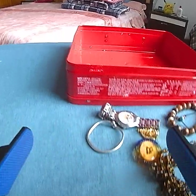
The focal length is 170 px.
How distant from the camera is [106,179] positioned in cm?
15.7

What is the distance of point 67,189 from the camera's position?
0.145m

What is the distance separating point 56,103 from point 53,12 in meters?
1.290

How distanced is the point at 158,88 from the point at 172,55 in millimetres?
192

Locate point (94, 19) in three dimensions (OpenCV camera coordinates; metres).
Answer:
(-0.022, -0.527, 1.042)

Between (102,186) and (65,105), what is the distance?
134 mm

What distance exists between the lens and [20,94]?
0.257 metres

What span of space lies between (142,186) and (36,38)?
2.280ft

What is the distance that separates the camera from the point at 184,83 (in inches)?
9.10

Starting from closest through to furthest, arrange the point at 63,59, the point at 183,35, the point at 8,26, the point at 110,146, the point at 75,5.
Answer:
the point at 110,146 → the point at 63,59 → the point at 8,26 → the point at 75,5 → the point at 183,35

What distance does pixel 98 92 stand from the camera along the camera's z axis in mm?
236

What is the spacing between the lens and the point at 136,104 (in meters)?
0.251

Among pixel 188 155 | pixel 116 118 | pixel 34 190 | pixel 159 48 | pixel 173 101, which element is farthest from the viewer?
pixel 159 48

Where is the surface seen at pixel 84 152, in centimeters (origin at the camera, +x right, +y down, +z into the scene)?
(-1.6, 6.2, 18.4)

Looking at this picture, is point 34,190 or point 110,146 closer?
point 34,190

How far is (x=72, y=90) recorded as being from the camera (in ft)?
0.771

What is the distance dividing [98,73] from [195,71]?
14.7cm

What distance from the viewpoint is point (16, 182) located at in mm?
142

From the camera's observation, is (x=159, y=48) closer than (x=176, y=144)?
No

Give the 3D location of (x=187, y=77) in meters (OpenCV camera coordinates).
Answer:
(0.135, -0.029, 0.224)

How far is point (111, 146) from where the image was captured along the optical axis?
0.193m

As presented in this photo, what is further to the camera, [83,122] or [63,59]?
[63,59]

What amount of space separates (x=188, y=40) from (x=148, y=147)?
2359 mm
